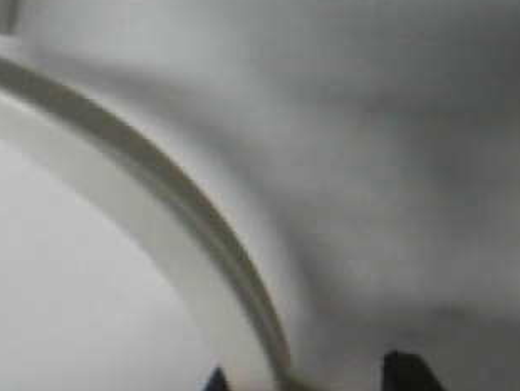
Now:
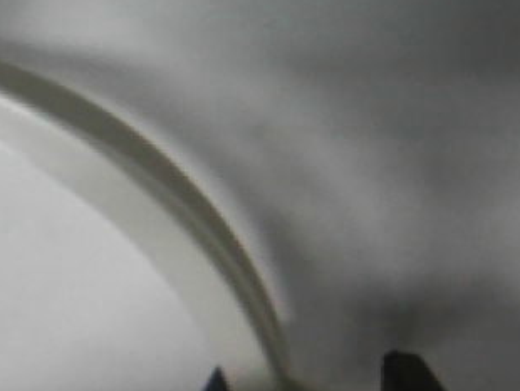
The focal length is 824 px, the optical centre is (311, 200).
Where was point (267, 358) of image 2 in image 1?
moved
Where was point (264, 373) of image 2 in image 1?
moved
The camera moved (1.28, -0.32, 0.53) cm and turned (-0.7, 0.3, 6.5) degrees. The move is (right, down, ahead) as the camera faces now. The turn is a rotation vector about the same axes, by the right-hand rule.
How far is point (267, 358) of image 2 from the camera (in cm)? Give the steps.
In image 1: it moved, so can't triangulate
Depth ≈ 10.0 cm
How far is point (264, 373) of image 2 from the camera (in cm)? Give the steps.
In image 1: it moved, so can't triangulate
Depth ≈ 9.9 cm
